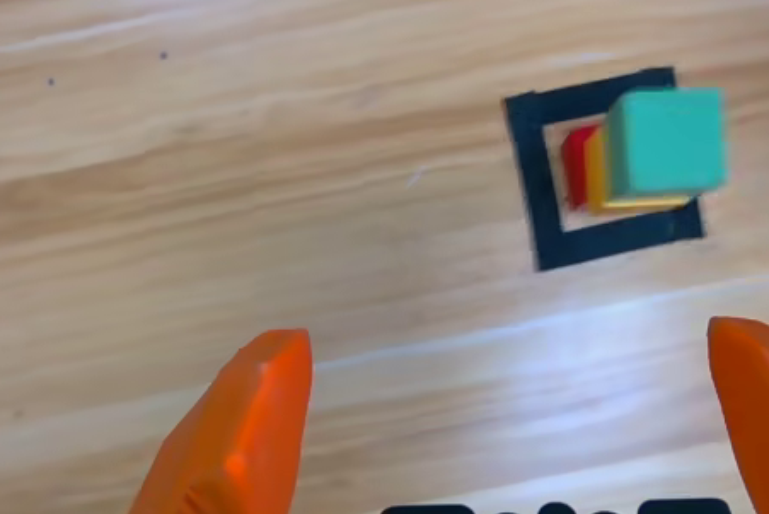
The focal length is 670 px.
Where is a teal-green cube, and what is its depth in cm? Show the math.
Position in the image: (664, 134)
Edges: (608, 144), (724, 140)
Size in pixels = sqrt((724 - 608)**2 + (144 - 140)**2) = 116 px
Actual size ~ 4.7 cm
Distance from the camera = focal length * actual size / size in pixels = 670 * 4.7 / 116 = 27.1 cm
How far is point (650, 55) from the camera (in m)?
0.390
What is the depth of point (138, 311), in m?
0.390
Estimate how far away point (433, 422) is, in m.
0.392
